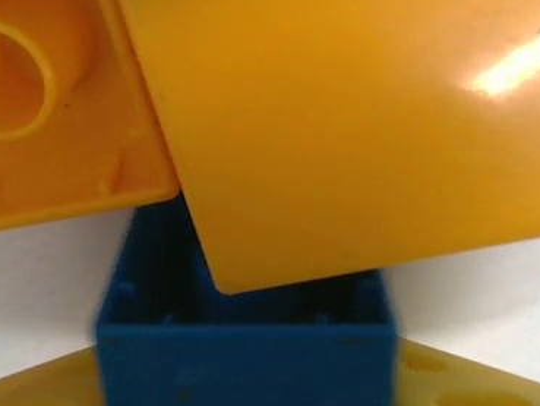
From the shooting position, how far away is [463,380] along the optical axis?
77mm

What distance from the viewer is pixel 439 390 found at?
7.4 cm

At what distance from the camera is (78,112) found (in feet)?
0.203

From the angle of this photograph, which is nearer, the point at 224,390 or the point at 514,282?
the point at 224,390

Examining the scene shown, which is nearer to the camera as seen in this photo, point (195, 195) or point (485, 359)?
point (195, 195)

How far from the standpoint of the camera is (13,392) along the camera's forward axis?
0.242 ft

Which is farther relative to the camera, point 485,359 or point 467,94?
point 485,359

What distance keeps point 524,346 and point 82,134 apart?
0.275 feet

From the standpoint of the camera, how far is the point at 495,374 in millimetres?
79

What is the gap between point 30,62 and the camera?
0.059 m

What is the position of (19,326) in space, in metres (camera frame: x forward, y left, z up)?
(0.100, 0.044, -0.021)

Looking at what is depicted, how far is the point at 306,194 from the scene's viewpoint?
0.050m

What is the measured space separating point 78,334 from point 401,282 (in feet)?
0.184

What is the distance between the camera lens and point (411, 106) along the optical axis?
46 millimetres

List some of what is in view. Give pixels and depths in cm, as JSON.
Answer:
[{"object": "blue brick", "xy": [243, 362], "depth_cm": 6.1}]

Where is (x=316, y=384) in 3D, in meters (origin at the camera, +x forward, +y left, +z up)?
(0.063, -0.005, -0.019)

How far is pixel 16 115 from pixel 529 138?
4.8cm
